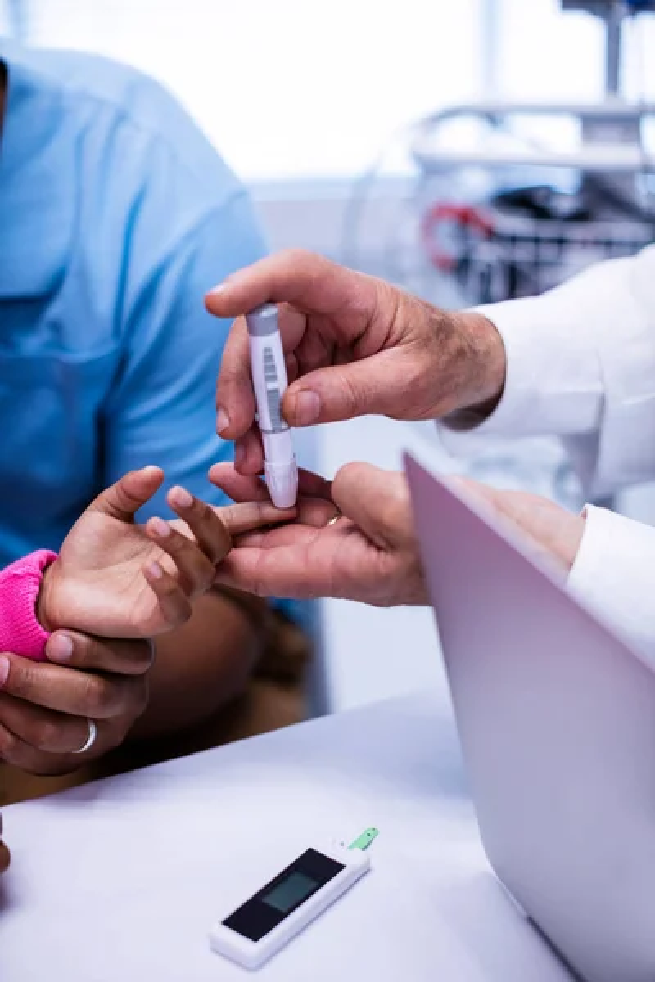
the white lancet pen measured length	10 centimeters
